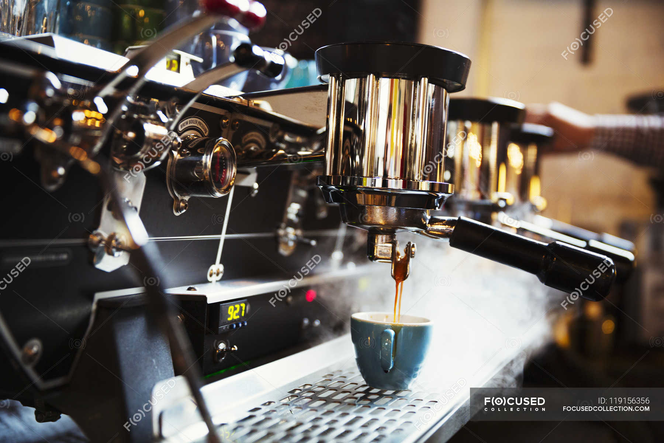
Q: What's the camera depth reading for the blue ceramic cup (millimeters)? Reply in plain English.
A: Depth: 644 mm.
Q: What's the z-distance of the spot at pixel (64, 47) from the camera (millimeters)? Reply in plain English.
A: The spot at pixel (64, 47) sits about 513 mm away.
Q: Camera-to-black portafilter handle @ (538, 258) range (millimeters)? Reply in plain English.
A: I'd say 577 mm.
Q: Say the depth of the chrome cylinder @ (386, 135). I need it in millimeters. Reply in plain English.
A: Around 583 mm.
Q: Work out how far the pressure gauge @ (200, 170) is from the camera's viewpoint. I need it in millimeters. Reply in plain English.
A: Maybe 592 mm.
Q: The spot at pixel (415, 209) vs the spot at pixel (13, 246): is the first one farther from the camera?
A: yep
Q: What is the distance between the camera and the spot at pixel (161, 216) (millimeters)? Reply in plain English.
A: Approximately 618 mm.
